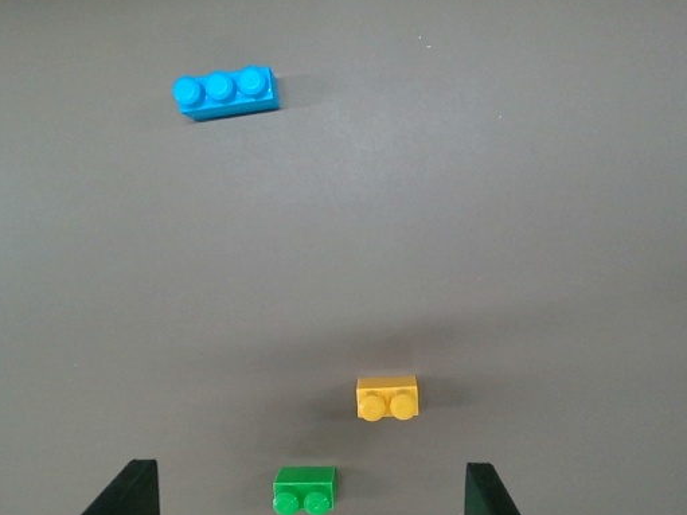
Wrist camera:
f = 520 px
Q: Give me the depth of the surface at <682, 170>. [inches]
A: Around 20.8 in
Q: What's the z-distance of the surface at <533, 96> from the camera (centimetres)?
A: Around 52.8 cm
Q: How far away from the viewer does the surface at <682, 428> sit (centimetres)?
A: Around 55.2 cm
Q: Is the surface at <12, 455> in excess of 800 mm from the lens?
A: No
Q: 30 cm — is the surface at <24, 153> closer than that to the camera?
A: No
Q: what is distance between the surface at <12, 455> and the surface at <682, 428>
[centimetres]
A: Around 75.6 cm
